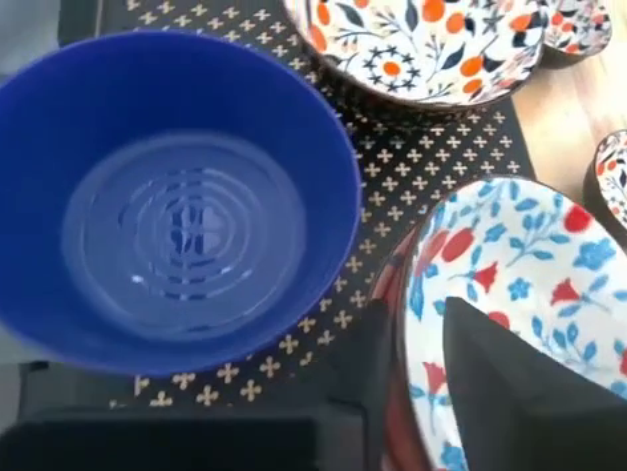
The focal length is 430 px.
If an object sitting exactly at the photo's centre swapped places with the blue bowl at (160, 190), which way would the blue bowl at (160, 190) move, left or right?
Answer:
Right.
Would the centre of the photo get closer to the floral bowl at (437, 55) if the floral bowl at (437, 55) were nudged slightly rightward?
Answer:
No.
